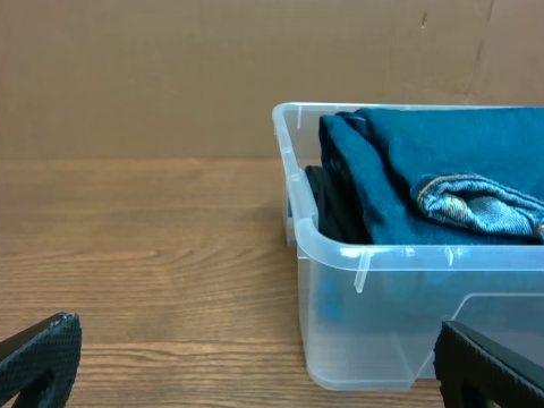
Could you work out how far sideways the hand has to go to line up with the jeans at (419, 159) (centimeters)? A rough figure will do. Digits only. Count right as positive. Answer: +12
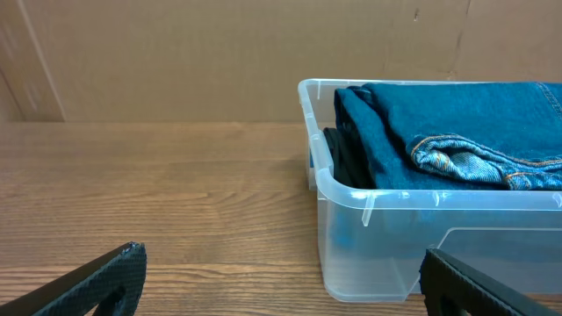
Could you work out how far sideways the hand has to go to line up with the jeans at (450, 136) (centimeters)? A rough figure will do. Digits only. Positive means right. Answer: +14
